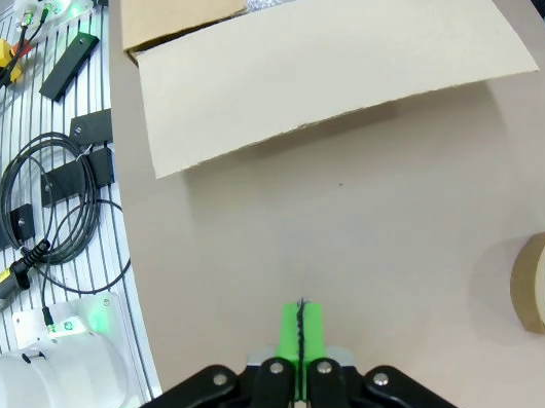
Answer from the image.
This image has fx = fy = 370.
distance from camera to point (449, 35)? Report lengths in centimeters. 27 cm, roughly.
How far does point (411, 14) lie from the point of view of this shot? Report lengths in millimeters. Looks like 283 mm.
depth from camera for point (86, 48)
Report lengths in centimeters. Close to 61 cm.
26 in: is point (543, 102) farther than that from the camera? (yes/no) no
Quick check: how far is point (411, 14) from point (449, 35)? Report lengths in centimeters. My estimate is 4 cm.
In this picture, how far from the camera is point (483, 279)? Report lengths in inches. It's 13 in away.
